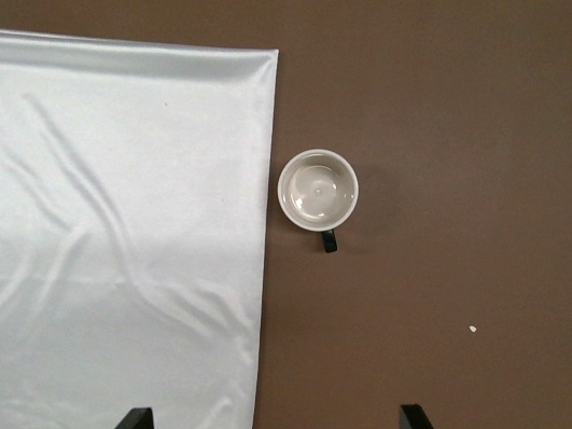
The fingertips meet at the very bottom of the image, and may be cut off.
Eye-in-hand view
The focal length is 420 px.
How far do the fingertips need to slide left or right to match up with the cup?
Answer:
right by 3.2cm
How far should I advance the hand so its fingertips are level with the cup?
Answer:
41.8cm
